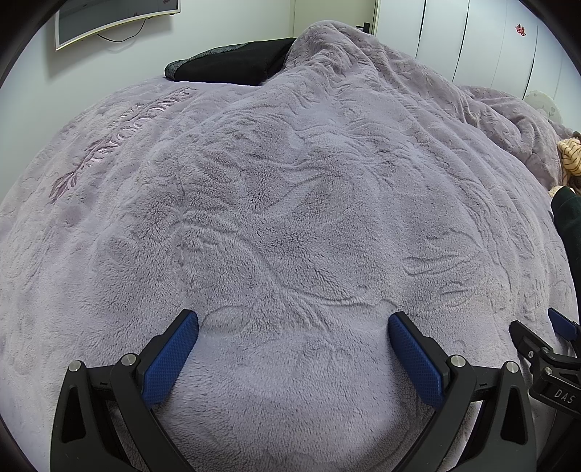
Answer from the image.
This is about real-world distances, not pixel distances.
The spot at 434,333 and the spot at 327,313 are 64 mm apart.
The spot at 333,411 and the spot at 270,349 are 42 mm apart.
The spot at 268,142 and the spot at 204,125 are 58 mm apart.
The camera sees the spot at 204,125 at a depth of 150 mm.
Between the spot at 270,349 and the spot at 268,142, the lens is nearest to the spot at 270,349.
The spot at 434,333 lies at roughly 98 mm from the camera.
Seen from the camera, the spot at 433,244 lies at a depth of 122 mm.
